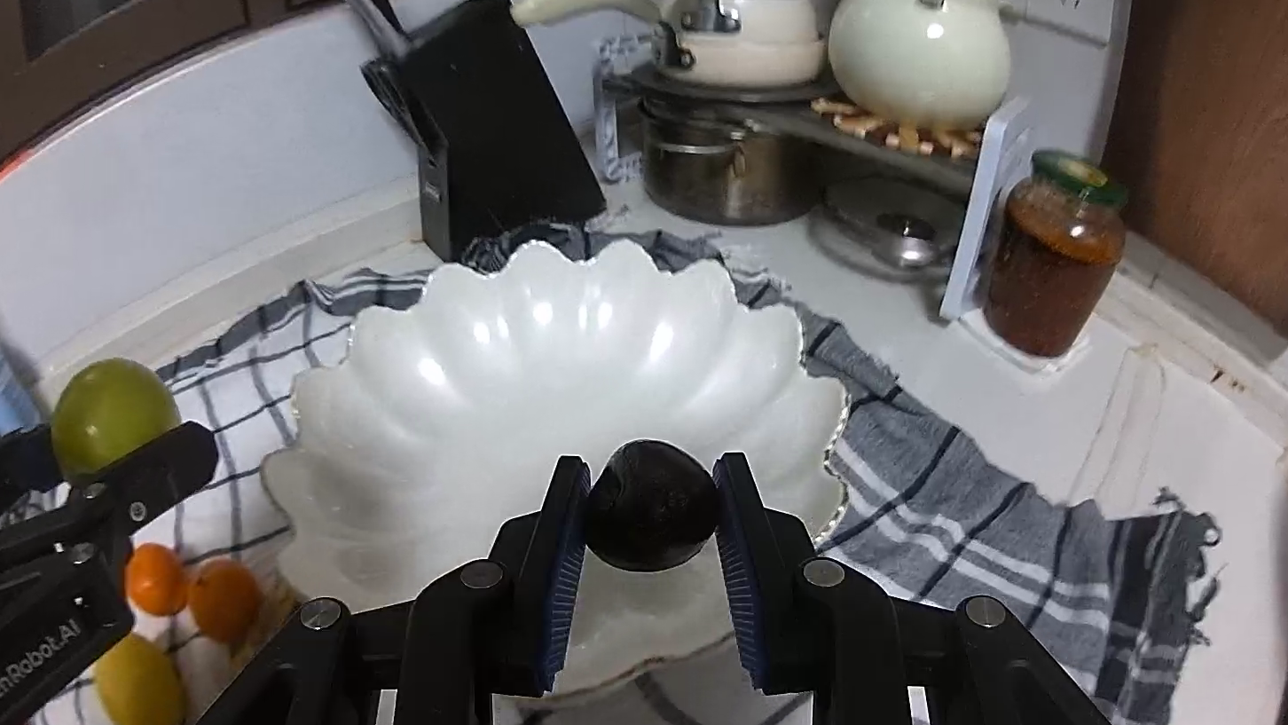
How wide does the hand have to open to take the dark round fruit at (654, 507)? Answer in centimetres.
It measures about 2.6 cm.

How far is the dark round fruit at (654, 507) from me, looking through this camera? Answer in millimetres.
Maybe 106 mm.

